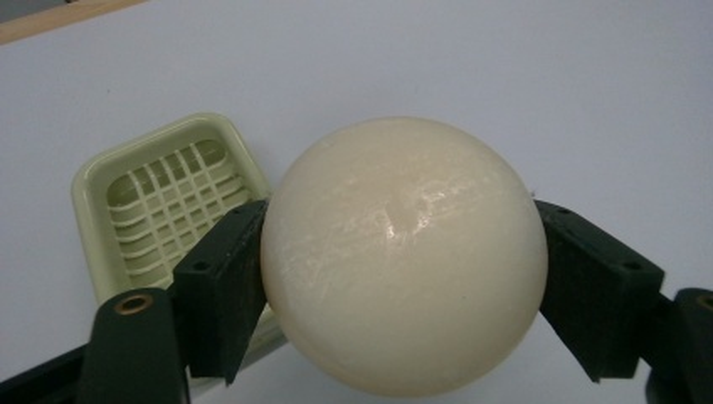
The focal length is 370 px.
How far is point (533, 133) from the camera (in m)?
0.229
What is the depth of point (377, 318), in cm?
6.7
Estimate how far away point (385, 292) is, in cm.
6.8
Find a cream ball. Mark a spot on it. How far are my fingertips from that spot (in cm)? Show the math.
Where the fingertips would meet: at (389, 223), depth ≈ 11.2 cm
Cream ball: at (404, 253), depth ≈ 6.9 cm
Ahead = object depth - fingertip depth = 6.9 - 11.2 = -4.3 cm
Right of the fingertips ≈ -0.1 cm
Down from the fingertips ≈ 0.3 cm
Distance = √(ahead² + right² + down²) = √((-4.3)² + (-0.1)² + 0.3²) = 4.3 cm
